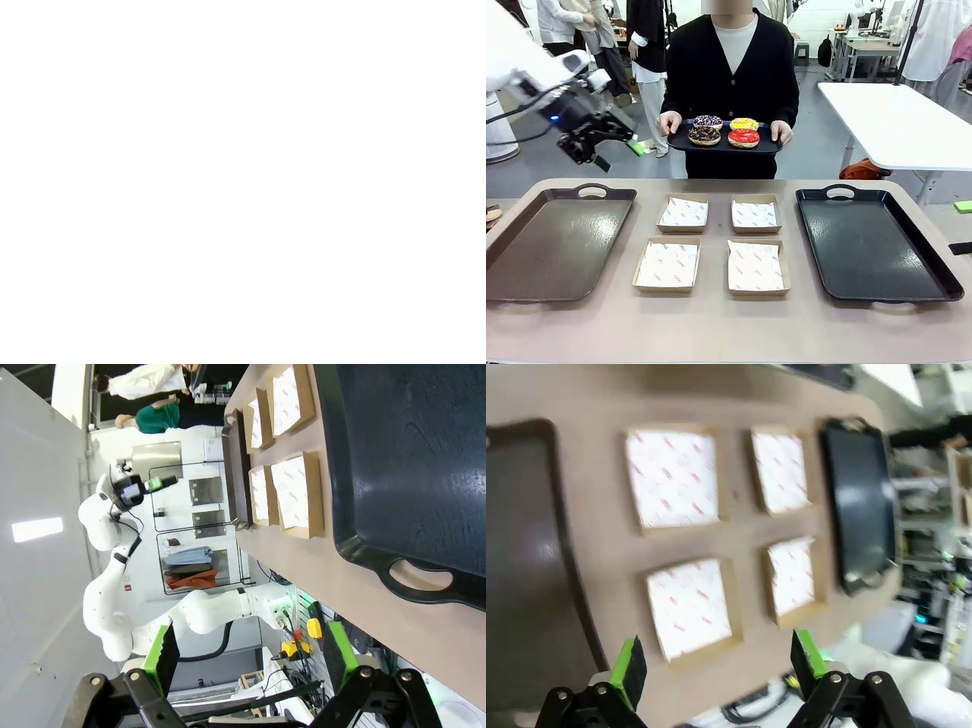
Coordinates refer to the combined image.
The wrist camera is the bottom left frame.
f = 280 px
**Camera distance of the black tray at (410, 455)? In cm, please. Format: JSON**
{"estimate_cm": 23}

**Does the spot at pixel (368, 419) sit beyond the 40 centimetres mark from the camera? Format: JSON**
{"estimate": false}

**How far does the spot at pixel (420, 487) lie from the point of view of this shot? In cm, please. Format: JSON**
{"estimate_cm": 23}

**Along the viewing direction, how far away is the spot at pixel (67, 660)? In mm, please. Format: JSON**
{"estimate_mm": 2560}

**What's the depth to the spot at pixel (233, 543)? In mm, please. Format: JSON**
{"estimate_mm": 4543}

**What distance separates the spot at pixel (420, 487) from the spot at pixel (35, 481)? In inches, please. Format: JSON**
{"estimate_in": 134}

